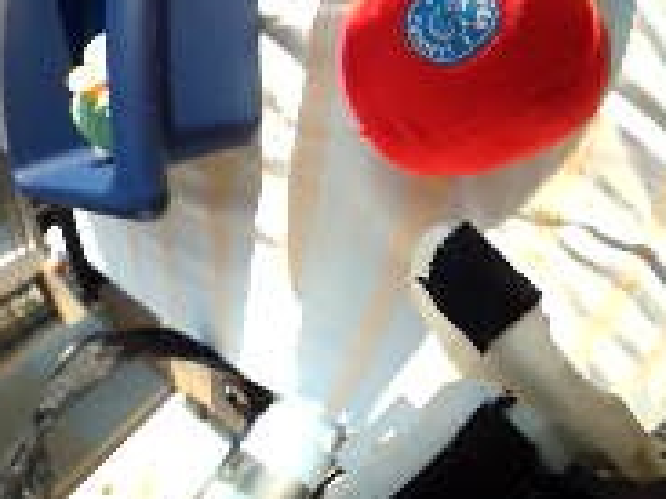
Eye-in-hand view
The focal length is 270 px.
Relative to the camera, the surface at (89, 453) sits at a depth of 176.2 centimeters.
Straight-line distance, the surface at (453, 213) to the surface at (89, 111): 18.8 centimeters.
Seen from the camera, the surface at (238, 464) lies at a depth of 22.2 centimeters.
